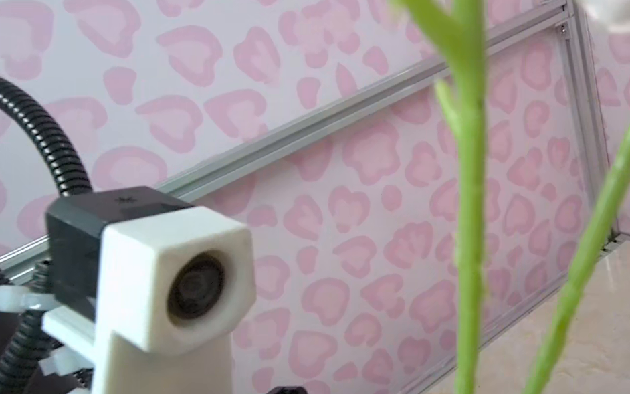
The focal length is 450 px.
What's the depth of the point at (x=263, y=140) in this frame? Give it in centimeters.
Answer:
58.4 cm.
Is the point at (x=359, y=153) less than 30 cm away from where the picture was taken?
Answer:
No.
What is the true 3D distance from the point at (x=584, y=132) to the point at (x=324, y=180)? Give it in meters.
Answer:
0.465 m.
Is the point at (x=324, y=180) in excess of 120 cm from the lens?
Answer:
No.
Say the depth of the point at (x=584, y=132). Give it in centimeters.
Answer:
71.2 cm.
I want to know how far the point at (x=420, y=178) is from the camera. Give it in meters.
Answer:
0.677 m.
